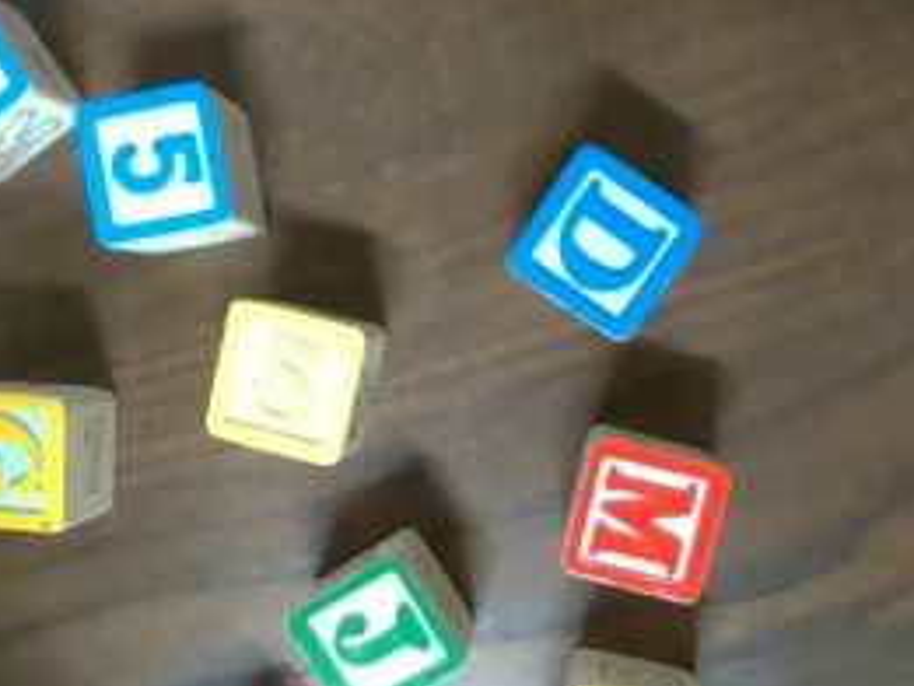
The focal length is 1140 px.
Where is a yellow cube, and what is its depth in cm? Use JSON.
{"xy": [302, 358], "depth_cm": 24.2}
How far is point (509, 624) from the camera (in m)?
0.277
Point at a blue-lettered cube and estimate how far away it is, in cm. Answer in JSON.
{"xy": [611, 232], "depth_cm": 23.3}
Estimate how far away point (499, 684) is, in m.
0.279
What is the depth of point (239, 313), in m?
0.242
